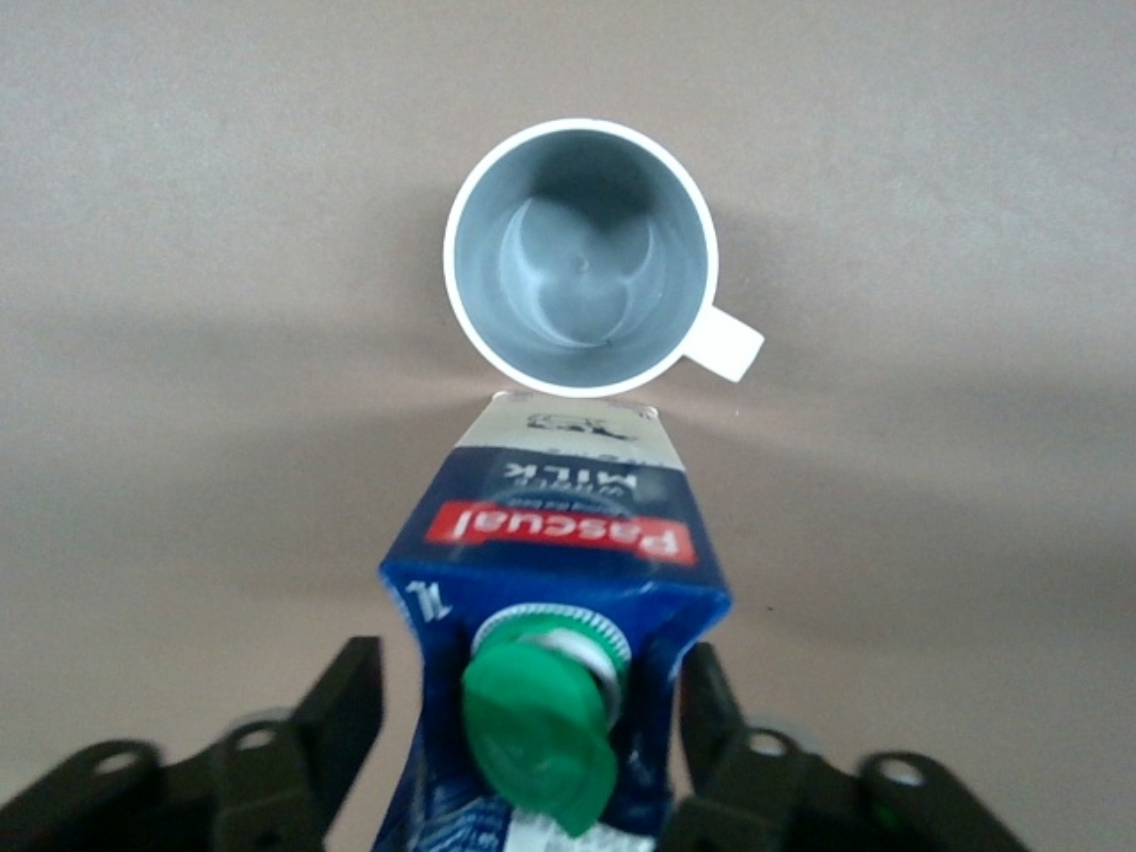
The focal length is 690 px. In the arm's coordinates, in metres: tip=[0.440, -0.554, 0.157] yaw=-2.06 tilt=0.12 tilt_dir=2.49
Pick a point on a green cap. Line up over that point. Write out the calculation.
Green cap: at (542, 726)
Going straight down, the gripper lands at: (530, 693)
Error right in the picture ≈ 0.005 m
Error up in the picture ≈ 0.015 m (measured in the arm's xy plane; from this camera angle, the point appears below the landing spot)
Picture right, in the arm's axes = (cos(yaw), sin(yaw)) = (cos(-2.06), sin(-2.06)) = (-0.470, -0.883)
Picture up, in the arm's axes = (-sin(yaw), cos(yaw)) = (0.883, -0.470)
Move = error right · picture right + error up · picture up = 0.005 · (-0.470, -0.883) + 0.015 · (0.883, -0.470) = (0.011, -0.011) m
Goal = tip + move = (0.440, -0.554) + (0.011, -0.011) = (0.451, -0.565) m
Length of the move = √(0.011² + (-0.011)²) = 0.016 m
Lined up before the move (within 0.02 m)? 0.016 < 0.02, so yes
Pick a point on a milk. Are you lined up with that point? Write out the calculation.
Milk: at (549, 568)
Going straight down, the gripper lands at: (530, 693)
Error right in the picture ≈ 0.007 m
Error up in the picture ≈ 0.041 m
Picture right, in the arm's axes = (cos(yaw), sin(yaw)) = (cos(-2.06), sin(-2.06)) = (-0.470, -0.883)
Picture up, in the arm's axes = (-sin(yaw), cos(yaw)) = (0.883, -0.470)
Move = error right · picture right + error up · picture up = 0.007 · (-0.470, -0.883) + 0.041 · (0.883, -0.470) = (0.033, -0.025) m
Goal = tip + move = (0.440, -0.554) + (0.033, -0.025) = (0.473, -0.579) m
Length of the move = √(0.033² + (-0.025)²) = 0.041 m
Lined up (within 0.02 m)? 0.041 ≥ 0.02, so no
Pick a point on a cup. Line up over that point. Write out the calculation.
Cup: at (583, 258)
Going straight down, the gripper lands at: (530, 693)
Error right in the picture ≈ 0.014 m
Error up in the picture ≈ 0.107 m
Picture right, in the arm's axes = (cos(yaw), sin(yaw)) = (cos(-2.06), sin(-2.06)) = (-0.470, -0.883)
Picture up, in the arm's axes = (-sin(yaw), cos(yaw)) = (0.883, -0.470)
Move = error right · picture right + error up · picture up = 0.014 · (-0.470, -0.883) + 0.107 · (0.883, -0.470) = (0.088, -0.063) m
Goal = tip + move = (0.440, -0.554) + (0.088, -0.063) = (0.528, -0.617) m
Length of the move = √(0.088² + (-0.063)²) = 0.108 m
Lined up before the move (within 0.02 m)? 0.108 ≥ 0.02, so no
